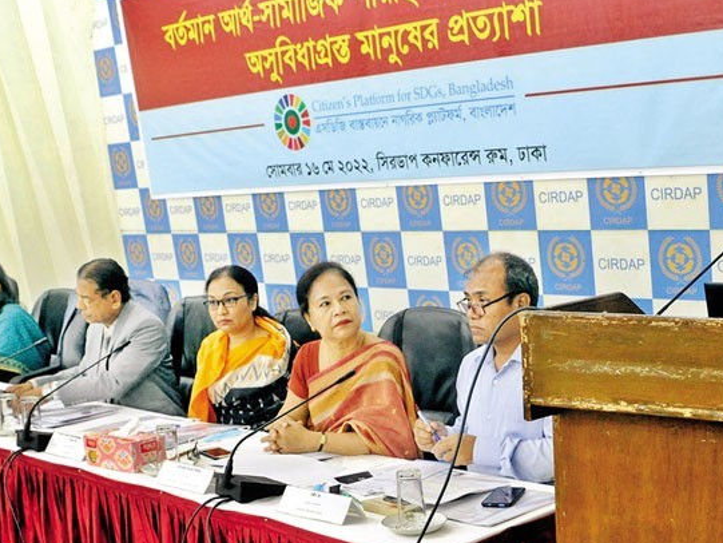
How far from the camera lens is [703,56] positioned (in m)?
3.07

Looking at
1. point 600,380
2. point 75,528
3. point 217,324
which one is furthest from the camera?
point 217,324

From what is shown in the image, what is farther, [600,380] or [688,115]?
[688,115]

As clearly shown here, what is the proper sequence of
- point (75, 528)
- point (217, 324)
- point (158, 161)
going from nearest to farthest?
point (75, 528)
point (217, 324)
point (158, 161)

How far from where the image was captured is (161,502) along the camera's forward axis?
276 centimetres

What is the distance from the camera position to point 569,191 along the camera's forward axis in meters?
3.47

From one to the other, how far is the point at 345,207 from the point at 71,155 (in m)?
1.74

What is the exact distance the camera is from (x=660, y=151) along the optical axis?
3.21 metres

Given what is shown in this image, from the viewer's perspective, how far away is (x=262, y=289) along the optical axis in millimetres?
4613

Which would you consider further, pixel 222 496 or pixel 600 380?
pixel 222 496

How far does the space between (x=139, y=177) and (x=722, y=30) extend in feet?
9.12

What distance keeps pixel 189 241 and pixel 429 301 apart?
1.28 m

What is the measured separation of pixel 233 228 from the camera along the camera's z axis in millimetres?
4625

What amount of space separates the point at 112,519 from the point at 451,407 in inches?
38.4

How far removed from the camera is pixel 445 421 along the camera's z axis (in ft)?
10.7

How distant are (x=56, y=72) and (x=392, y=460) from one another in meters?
3.11

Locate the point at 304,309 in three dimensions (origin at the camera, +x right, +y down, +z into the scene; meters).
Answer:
(-0.17, 0.11, 3.36)

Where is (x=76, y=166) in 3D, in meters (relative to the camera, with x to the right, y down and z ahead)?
(-1.31, -0.48, 5.30)

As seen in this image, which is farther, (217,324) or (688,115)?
(217,324)

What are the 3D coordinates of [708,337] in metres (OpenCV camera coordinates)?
(0.44, 0.08, 1.43)

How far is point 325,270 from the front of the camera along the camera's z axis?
3.27 meters

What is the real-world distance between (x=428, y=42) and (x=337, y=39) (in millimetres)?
430

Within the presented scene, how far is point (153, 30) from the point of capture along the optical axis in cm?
470
